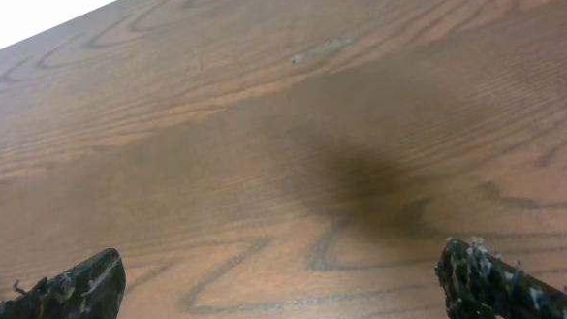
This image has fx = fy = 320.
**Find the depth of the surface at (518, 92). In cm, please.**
32.3 cm.

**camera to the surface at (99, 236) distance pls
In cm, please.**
37.6 cm.

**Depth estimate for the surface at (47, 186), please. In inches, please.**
17.1 in.

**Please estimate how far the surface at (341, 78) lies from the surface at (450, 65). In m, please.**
0.119 m.

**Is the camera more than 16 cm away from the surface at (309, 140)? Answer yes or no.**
Yes.

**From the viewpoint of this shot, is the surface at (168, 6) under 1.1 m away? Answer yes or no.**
Yes.

